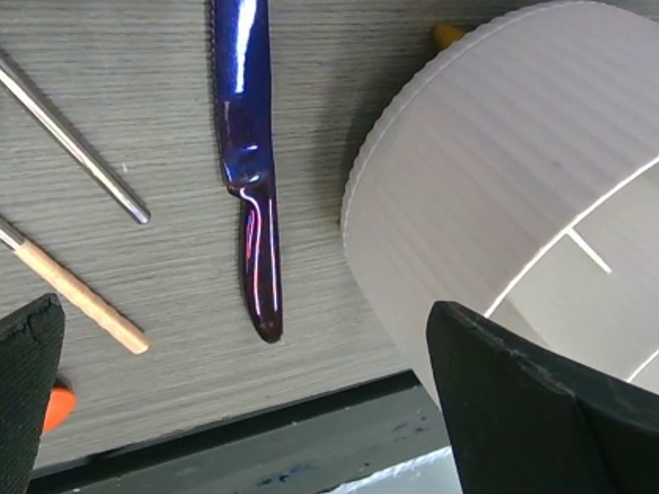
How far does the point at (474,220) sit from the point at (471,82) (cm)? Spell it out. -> five centimetres
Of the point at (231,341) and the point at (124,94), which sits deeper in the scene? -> the point at (231,341)
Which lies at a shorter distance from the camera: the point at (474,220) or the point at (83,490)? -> the point at (474,220)
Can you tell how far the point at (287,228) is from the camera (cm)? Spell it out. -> twenty-six centimetres
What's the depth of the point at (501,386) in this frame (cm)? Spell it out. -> eleven centimetres
